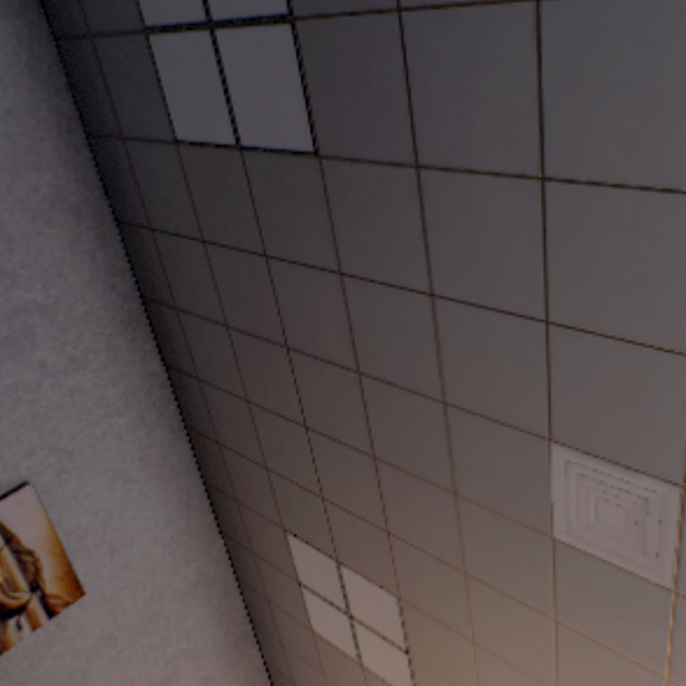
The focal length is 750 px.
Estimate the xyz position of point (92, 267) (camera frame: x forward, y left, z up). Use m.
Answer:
(4.46, 1.48, 0.44)

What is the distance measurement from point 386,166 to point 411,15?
534 mm

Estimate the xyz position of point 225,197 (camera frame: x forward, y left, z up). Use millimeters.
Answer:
(3580, 554, 683)

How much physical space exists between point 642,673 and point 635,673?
4 cm

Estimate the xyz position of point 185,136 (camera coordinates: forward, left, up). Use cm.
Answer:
(358, 74, 97)

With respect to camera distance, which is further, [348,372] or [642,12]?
[348,372]

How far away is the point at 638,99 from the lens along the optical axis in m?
2.02

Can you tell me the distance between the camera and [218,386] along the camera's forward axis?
4.55m

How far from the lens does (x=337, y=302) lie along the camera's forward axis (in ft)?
10.9

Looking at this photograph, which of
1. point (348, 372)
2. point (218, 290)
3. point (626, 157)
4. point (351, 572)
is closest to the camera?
point (626, 157)

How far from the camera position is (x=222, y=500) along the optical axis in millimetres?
5346

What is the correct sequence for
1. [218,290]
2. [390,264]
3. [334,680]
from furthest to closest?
[334,680], [218,290], [390,264]

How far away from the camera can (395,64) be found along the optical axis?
2529 millimetres

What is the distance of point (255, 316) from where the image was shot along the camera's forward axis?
388 cm

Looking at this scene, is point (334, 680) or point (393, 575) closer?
point (393, 575)

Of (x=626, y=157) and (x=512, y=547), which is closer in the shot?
(x=626, y=157)

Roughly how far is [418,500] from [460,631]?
84 cm

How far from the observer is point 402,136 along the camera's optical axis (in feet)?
8.68

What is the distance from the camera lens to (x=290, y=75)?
9.52 feet

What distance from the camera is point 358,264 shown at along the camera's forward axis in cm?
312

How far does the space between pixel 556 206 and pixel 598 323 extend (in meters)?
0.40

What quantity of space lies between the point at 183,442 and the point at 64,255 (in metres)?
1.58

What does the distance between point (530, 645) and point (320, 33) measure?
9.25 feet
